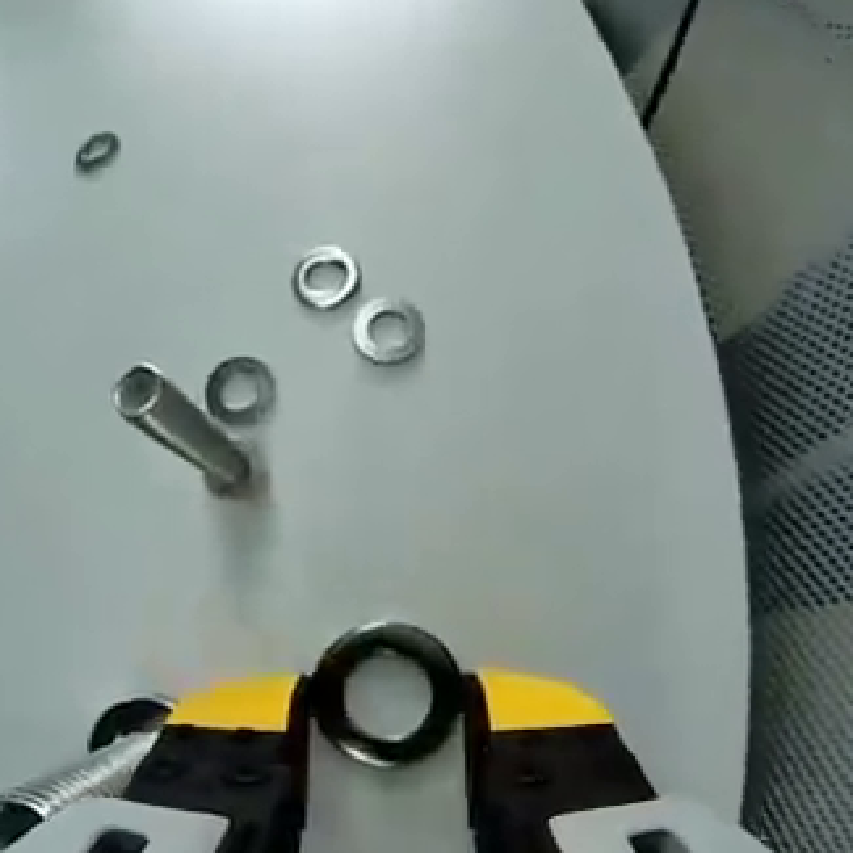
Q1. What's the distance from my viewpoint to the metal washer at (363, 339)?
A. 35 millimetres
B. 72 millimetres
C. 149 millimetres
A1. C. 149 millimetres

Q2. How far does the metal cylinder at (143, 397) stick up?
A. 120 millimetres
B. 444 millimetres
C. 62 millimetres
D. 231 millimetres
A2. C. 62 millimetres

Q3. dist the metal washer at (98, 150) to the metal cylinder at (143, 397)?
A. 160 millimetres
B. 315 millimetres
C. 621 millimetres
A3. A. 160 millimetres

